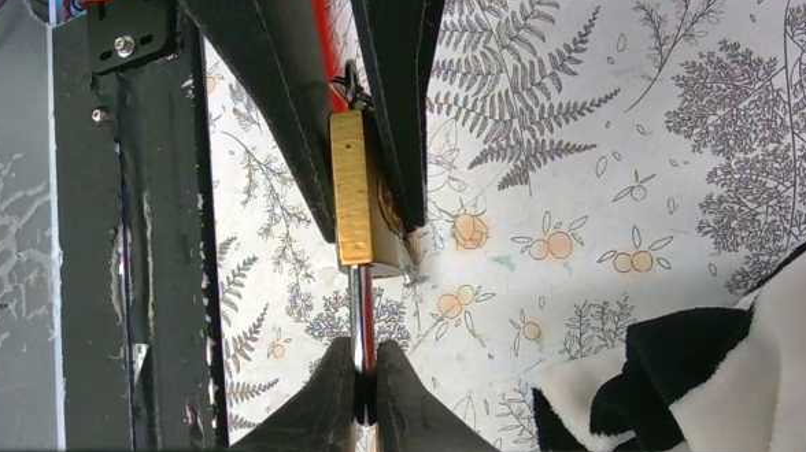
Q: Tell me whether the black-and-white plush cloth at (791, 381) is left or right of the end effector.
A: Right
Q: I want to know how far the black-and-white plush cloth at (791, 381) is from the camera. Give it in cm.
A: 18.1 cm
